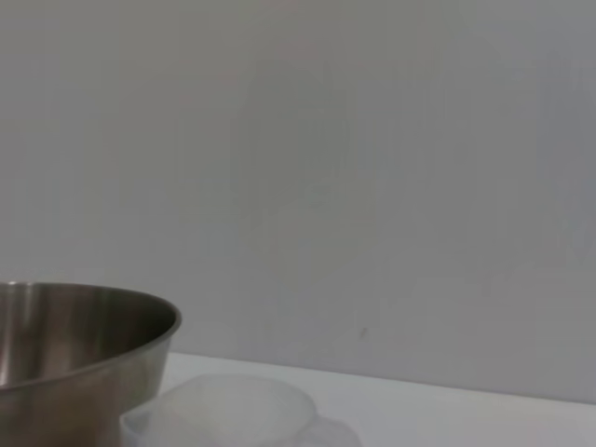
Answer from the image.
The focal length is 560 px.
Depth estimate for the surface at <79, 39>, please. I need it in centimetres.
50.7 cm
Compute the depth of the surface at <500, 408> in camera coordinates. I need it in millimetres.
445 mm
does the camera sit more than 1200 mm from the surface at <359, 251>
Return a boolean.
false
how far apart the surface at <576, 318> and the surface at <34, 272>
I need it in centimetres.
49.5 cm
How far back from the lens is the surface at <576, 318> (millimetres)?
447 mm
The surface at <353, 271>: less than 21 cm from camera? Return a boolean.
false
